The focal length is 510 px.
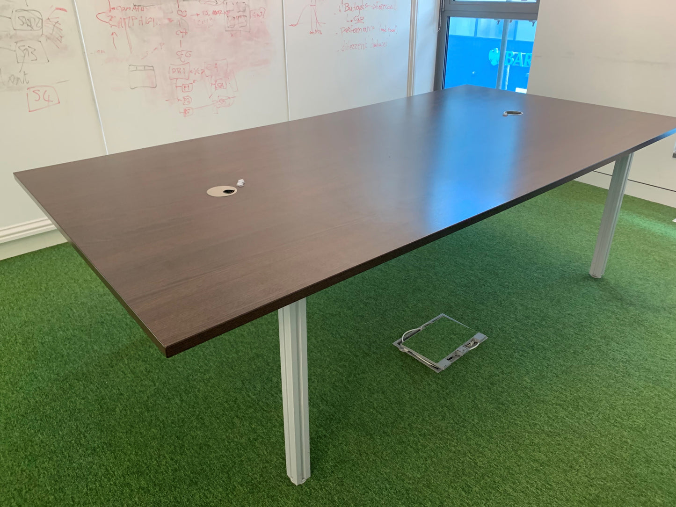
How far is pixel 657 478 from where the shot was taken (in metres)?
1.60

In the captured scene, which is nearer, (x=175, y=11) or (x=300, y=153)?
(x=300, y=153)

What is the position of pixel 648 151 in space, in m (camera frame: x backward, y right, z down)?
(-3.53, 2.14, -0.70)

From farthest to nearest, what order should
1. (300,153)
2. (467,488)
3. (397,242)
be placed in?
(300,153) > (467,488) > (397,242)

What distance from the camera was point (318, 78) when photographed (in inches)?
155

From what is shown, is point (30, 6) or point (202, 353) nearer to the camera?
point (202, 353)

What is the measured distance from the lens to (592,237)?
123 inches

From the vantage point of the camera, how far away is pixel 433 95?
2.99m

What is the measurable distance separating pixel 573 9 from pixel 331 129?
2433 millimetres

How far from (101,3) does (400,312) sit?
2.33 meters

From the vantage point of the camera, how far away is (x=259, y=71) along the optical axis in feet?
11.8

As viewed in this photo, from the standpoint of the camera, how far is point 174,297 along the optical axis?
1.09m

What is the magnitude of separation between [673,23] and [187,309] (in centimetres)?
358

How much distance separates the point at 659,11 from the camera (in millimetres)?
3244

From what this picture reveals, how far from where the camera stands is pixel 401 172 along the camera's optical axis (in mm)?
1818

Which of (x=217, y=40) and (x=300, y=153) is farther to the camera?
(x=217, y=40)

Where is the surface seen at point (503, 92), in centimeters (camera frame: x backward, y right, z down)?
(-307, 99, -96)

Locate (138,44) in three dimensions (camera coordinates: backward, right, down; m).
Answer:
(-3.01, -1.17, -1.23)

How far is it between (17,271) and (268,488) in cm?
207

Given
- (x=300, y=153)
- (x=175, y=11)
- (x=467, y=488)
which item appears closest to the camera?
(x=467, y=488)

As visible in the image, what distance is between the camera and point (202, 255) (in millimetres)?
1261

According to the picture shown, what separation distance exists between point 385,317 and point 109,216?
1331mm

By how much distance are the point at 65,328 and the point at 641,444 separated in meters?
2.36
